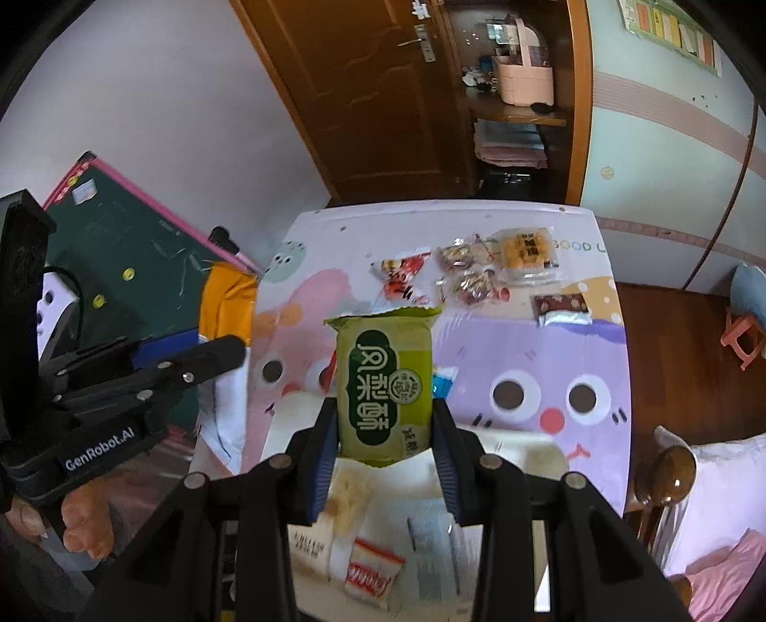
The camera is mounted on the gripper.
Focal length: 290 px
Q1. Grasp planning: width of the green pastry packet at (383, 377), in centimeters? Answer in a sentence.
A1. Width-wise, the green pastry packet at (383, 377) comes in at 3.6 cm.

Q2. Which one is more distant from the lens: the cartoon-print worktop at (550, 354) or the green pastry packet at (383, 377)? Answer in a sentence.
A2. Between the cartoon-print worktop at (550, 354) and the green pastry packet at (383, 377), the greater distance from the camera belongs to the cartoon-print worktop.

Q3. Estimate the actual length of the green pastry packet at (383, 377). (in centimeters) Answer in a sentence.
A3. The longest visible dimension of the green pastry packet at (383, 377) is 5.8 cm.

